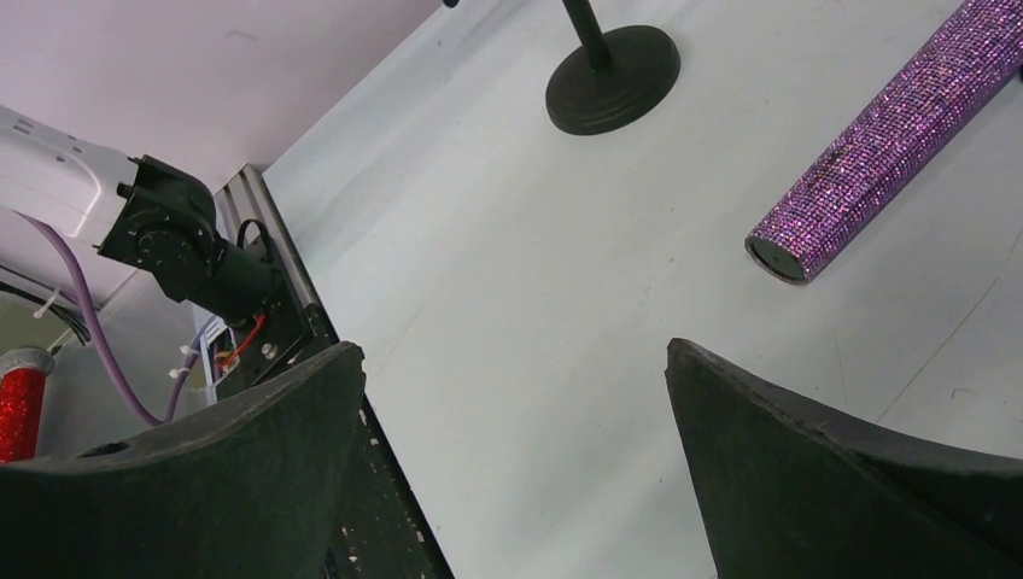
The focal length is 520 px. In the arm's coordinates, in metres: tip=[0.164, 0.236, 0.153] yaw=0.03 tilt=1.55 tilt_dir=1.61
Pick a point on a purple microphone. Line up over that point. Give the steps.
Purple microphone: pixel (968, 60)
Where the gripper would land: (657, 487)
Gap right in the image ≈ 0.190 m
Gap up in the image ≈ 0.157 m
Image right, in the arm's axes = (cos(yaw), sin(yaw)) = (cos(0.03), sin(0.03)) = (1.000, 0.030)
Image up, in the arm's axes = (-sin(yaw), cos(yaw)) = (-0.030, 1.000)
Move = gap right × image right + gap up × image up = 0.190 × (1.000, 0.030) + 0.157 × (-0.030, 1.000) = (0.185, 0.163) m
Goal = tip + move = (0.164, 0.236) + (0.185, 0.163) = (0.349, 0.399) m
Distance to move = √(0.185² + 0.163²) = 0.247 m
Lined up before moving (within 0.02 m)? 0.247 ≥ 0.02, so no
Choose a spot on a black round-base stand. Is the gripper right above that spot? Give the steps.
Black round-base stand: pixel (615, 77)
Where the gripper would land: (657, 487)
Gap right in the image ≈ 0.028 m (measured in the arm's xy plane; from this camera angle, the point appears left of the landing spot)
Gap up in the image ≈ 0.296 m
Image right, in the arm's axes = (cos(yaw), sin(yaw)) = (cos(0.03), sin(0.03)) = (1.000, 0.030)
Image up, in the arm's axes = (-sin(yaw), cos(yaw)) = (-0.030, 1.000)
Move = gap right × image right + gap up × image up = 0.028 × (1.000, 0.030) + 0.296 × (-0.030, 1.000) = (0.019, 0.297) m
Goal = tip + move = (0.164, 0.236) + (0.019, 0.297) = (0.183, 0.533) m
Distance to move = √(0.019² + 0.297²) = 0.298 m
Lined up (within 0.02 m)? 0.298 ≥ 0.02, so no
